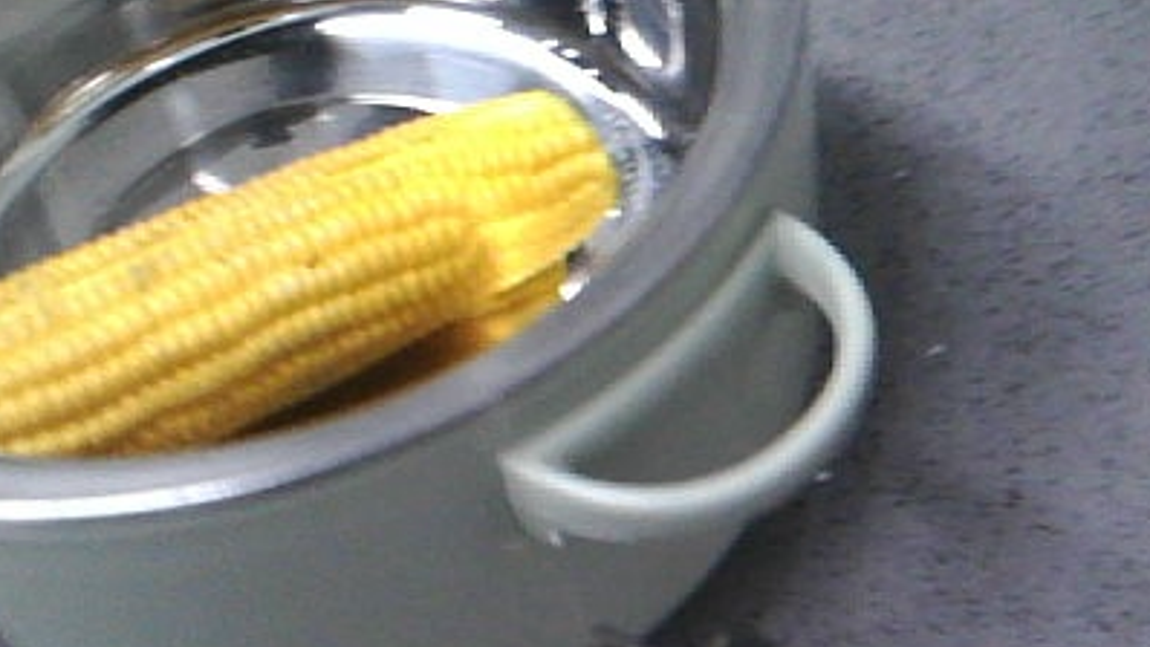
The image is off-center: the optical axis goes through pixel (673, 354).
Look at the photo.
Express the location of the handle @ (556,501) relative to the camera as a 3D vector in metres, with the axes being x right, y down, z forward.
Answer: (-0.019, 0.024, 0.231)
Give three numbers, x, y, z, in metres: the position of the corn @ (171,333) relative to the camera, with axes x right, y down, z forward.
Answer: (-0.099, -0.004, 0.280)
